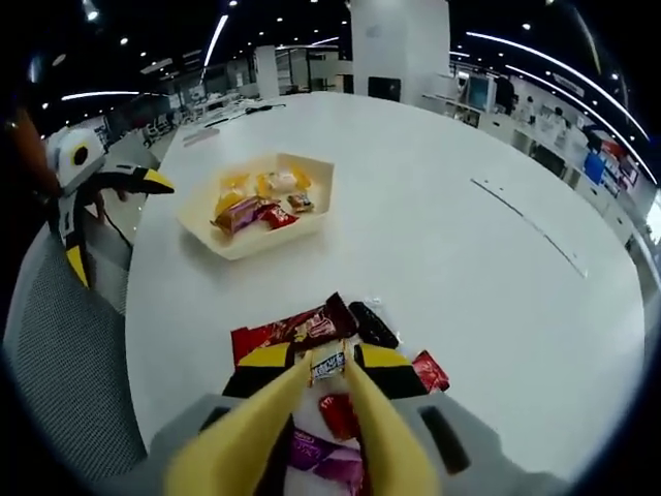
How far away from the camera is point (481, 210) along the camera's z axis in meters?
0.268

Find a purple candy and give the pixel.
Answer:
(320,455)

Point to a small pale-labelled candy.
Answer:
[328,363]

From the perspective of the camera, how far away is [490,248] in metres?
0.214

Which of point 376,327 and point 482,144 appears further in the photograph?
point 482,144

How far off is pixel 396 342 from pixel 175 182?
0.520 m

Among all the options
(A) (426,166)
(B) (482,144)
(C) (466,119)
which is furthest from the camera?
(C) (466,119)

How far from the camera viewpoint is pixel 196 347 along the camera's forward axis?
0.152m

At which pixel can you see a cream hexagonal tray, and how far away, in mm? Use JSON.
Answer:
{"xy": [315, 202], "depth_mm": 271}

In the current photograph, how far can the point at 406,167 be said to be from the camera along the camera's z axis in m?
0.354

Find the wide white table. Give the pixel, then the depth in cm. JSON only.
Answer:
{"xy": [466, 257], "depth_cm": 20.7}

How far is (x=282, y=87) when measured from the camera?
4.897 metres

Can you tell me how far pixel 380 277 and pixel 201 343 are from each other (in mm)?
174

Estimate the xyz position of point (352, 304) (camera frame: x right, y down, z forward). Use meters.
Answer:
(0.021, 0.043, 0.171)

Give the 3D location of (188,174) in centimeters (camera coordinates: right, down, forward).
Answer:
(-32.3, -17.8, 41.1)

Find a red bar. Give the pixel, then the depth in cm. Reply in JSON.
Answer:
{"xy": [281, 335], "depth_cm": 15.0}

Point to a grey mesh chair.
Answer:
(61, 351)

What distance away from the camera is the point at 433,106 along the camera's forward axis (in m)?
2.251

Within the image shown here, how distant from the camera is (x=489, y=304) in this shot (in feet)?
0.543

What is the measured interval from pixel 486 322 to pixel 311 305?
0.165m

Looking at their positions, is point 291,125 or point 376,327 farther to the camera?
point 291,125

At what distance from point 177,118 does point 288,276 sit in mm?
6974

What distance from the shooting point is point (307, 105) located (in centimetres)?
89.7
